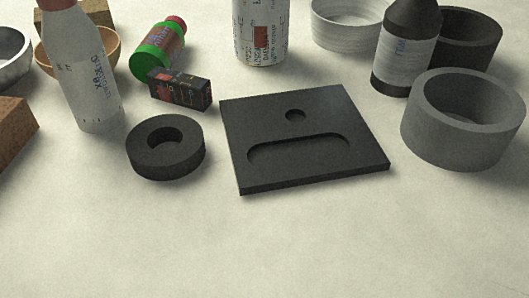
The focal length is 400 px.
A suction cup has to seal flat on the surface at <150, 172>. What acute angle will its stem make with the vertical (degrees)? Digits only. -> 90
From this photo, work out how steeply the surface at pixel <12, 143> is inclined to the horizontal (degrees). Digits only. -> 90
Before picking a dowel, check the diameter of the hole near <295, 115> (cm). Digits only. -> 2
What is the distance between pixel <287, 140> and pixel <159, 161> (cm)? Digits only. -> 12
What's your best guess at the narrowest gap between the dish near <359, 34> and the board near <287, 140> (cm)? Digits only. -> 8
